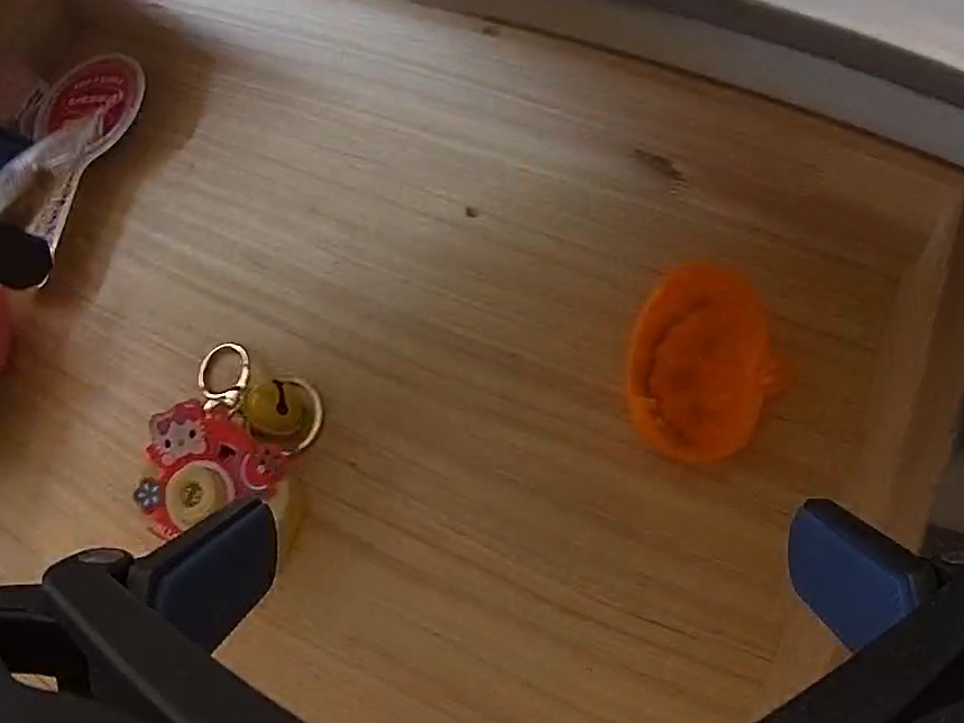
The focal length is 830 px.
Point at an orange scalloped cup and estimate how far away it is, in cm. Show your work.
Location: (701, 367)
Opposite edges: (650, 444), (753, 286)
Apparent size = √((753 - 650)² + (444 - 286)²) = 189 px
True size ≈ 6.4 cm
Depth = focal length · true size / apparent size = 830 · 6.4 / 189 = 28.1 cm
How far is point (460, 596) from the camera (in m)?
0.266
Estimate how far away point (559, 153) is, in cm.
31.8
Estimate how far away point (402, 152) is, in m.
0.329
